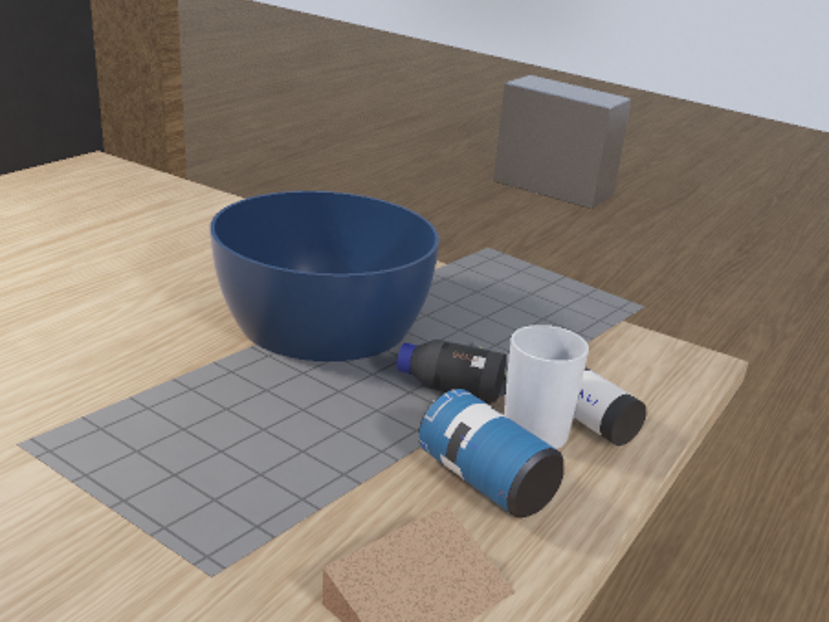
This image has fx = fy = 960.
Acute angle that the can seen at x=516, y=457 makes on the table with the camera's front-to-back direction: 41°
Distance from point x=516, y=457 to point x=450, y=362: 8 inches
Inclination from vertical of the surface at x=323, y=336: 18°
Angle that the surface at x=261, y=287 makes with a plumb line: 5°
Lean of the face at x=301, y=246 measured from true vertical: 16°
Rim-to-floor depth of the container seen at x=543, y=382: 4 inches
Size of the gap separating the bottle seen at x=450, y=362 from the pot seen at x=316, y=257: 1 inch
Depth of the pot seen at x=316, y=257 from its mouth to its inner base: 4 inches
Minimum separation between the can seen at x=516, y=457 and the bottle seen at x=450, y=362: 2 inches
